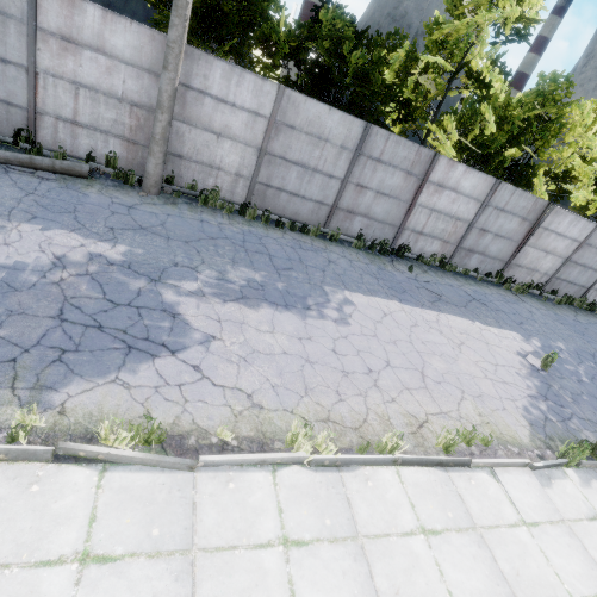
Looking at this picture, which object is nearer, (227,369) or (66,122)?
(227,369)

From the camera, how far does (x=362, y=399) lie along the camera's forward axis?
22.3 ft

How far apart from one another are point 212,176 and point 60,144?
4034mm

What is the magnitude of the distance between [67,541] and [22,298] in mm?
3870

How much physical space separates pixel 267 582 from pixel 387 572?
149 cm

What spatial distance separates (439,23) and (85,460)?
627 inches

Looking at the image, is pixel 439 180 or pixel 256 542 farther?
pixel 439 180

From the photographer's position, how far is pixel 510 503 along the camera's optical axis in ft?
19.4

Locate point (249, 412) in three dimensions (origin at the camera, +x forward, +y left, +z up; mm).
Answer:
(5669, 709, -1710)

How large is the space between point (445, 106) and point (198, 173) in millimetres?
78126

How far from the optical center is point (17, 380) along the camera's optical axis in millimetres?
4867

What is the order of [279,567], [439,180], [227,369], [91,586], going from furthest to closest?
[439,180] > [227,369] > [279,567] > [91,586]

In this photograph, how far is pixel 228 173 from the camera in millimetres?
12068

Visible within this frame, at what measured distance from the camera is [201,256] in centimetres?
905

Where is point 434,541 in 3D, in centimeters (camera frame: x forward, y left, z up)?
(490, -182, -325)

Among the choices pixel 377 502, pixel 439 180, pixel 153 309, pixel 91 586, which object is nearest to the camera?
pixel 91 586

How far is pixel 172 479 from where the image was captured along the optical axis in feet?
14.7

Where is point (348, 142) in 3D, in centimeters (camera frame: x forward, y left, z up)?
(1221, -163, 495)

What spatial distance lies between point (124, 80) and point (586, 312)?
69.1ft

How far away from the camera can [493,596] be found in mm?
4543

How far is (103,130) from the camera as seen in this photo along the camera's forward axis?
35.6ft

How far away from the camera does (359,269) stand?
1188 centimetres

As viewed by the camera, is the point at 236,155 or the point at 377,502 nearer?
the point at 377,502
